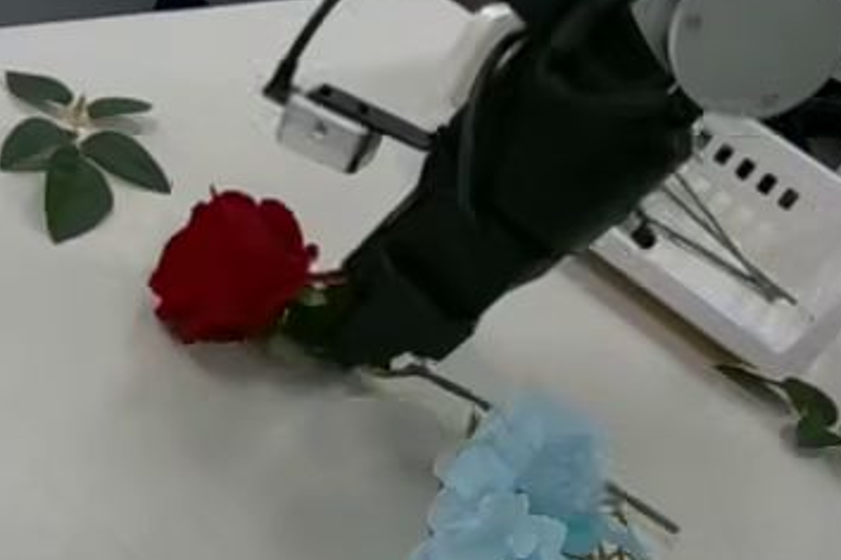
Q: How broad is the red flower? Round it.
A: 8 cm
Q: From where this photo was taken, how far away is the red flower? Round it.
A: 44 cm
